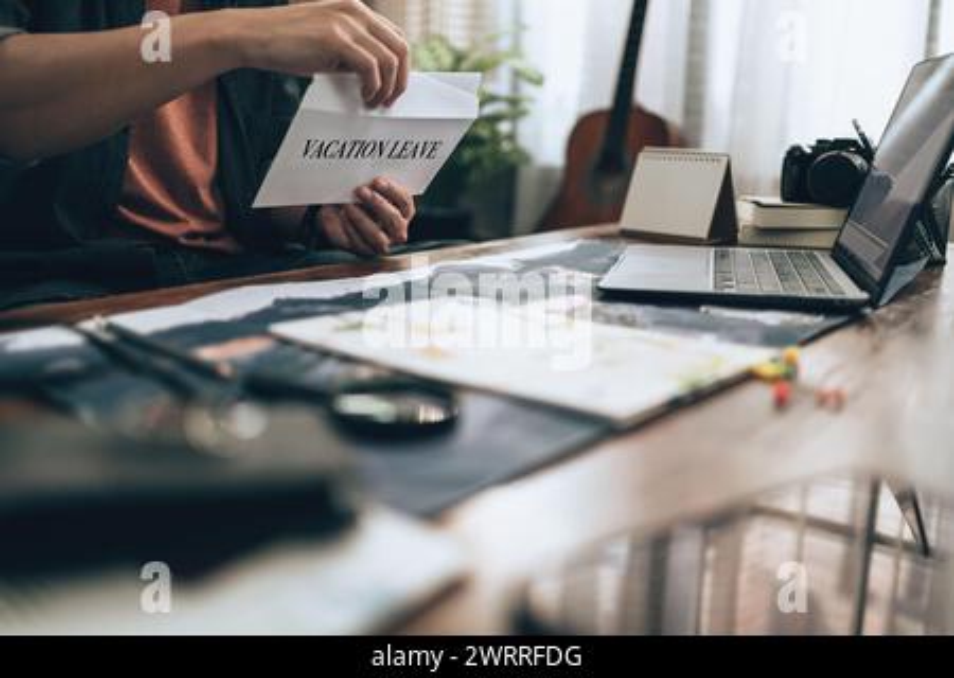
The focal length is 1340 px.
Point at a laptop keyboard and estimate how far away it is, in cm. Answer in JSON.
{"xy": [774, 274], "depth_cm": 117.7}
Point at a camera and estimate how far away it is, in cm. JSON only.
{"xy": [825, 172], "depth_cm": 141.1}
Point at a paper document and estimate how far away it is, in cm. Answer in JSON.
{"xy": [535, 354], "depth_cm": 86.5}
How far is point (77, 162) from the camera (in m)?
1.29
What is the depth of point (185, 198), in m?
1.47
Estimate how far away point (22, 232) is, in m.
1.30
